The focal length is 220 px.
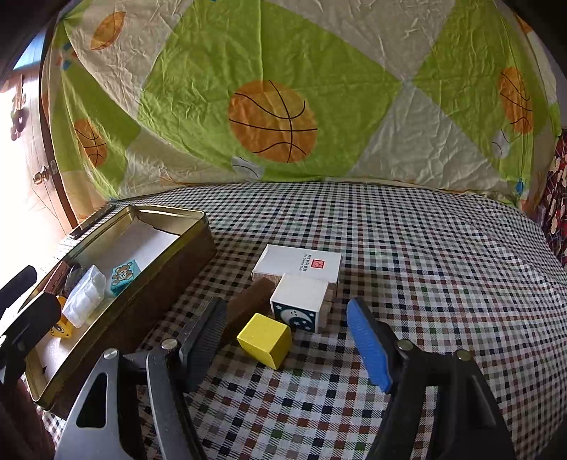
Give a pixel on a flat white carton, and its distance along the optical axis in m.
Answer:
(301, 263), 0.193 m

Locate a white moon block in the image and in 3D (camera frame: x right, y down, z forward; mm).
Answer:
(299,306), at (10, 44, 149)

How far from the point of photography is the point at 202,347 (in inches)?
3.04

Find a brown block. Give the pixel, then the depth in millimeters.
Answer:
[248, 306], 161 millimeters

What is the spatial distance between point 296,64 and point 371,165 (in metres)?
0.222

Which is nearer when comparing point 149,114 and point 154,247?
point 154,247

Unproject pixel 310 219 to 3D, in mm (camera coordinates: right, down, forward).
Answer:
(35, -33, 303)

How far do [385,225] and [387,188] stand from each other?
135 mm

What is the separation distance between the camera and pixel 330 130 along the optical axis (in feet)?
1.069

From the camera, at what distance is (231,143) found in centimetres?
36.3

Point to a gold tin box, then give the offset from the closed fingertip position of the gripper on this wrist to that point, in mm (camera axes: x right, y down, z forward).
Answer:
(198, 248), offset (-97, -31, 96)

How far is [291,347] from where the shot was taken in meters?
0.153

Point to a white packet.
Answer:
(85,299)

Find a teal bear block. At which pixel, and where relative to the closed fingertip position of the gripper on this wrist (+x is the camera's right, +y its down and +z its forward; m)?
(123, 275), offset (-0.172, -0.003, 0.052)

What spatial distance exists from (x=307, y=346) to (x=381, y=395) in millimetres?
69

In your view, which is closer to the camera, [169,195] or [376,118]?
[376,118]

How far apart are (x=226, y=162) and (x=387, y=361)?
1.400 feet

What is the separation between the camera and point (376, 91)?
0.885 feet

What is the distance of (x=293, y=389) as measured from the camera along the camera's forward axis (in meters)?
0.125

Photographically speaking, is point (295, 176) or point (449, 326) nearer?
point (449, 326)

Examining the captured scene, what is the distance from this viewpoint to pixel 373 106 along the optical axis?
0.287m

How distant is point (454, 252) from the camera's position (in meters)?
0.217

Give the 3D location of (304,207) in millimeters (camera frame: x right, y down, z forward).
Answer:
(28, -55, 332)
